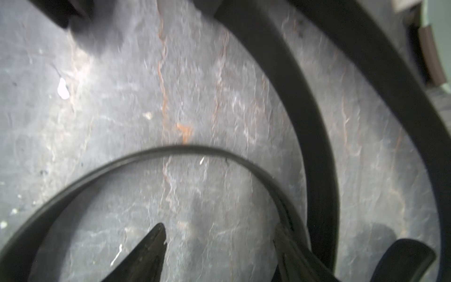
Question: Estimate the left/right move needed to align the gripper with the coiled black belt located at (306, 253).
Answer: Right by 3.7 centimeters.

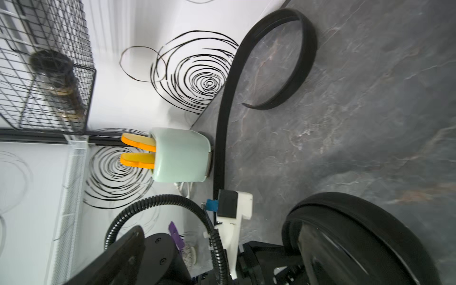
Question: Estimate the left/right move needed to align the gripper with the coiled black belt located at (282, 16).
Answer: Right by 10.4 centimeters.

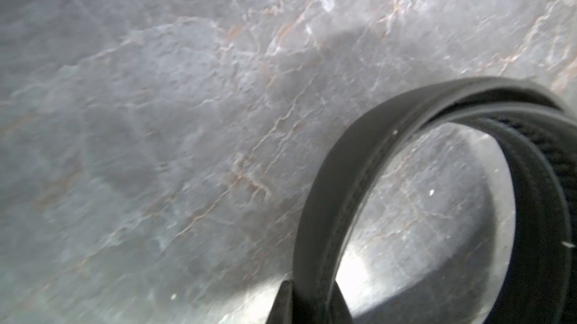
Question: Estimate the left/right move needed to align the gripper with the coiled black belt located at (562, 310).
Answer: Right by 14.8 centimeters.

